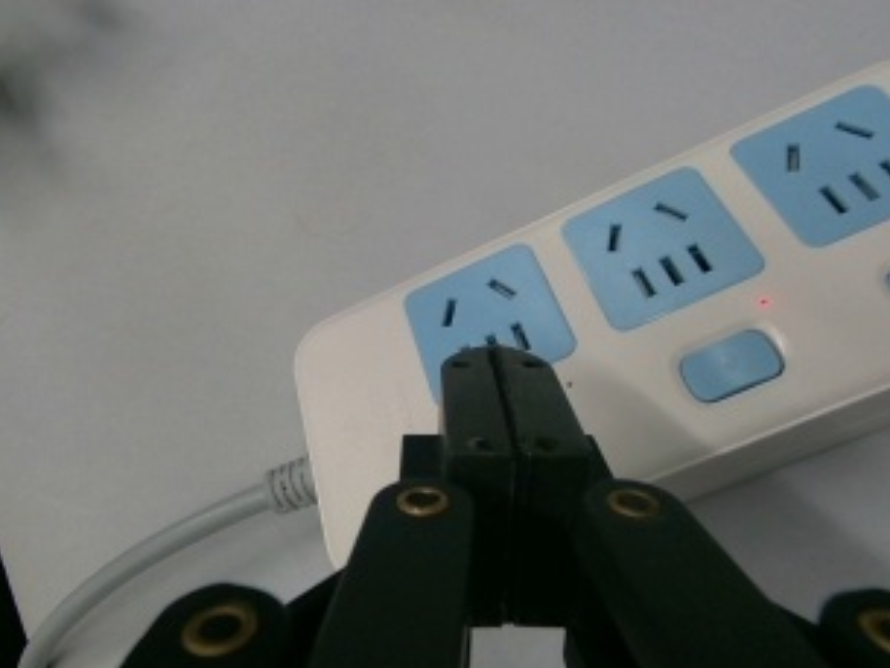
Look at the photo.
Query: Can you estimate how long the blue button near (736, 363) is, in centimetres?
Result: Maybe 1.8 cm.
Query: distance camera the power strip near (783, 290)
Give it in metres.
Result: Approximately 0.126 m.
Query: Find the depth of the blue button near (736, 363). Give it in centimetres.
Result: Roughly 12.3 cm.
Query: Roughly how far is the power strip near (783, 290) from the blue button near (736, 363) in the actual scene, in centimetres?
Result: ~1.8 cm
